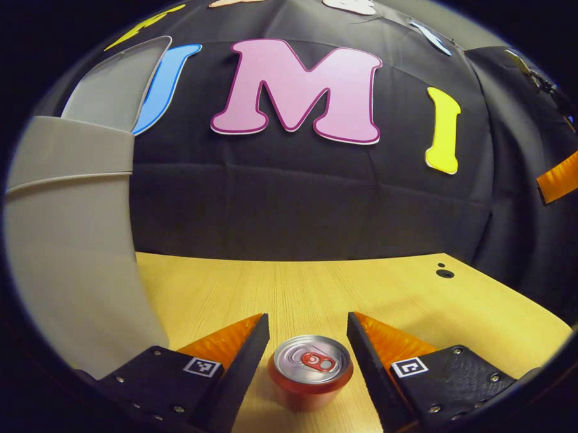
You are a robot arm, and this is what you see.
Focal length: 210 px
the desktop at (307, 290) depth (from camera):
37.6 cm.
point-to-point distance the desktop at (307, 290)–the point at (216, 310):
18.1 cm.
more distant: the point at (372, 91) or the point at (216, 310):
The point at (372, 91).
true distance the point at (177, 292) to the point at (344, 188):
43.2 cm.
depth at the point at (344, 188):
44.0 cm.
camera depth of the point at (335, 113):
36.9 cm.
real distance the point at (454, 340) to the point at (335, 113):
53.4 cm.
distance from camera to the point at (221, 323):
26.3 cm.
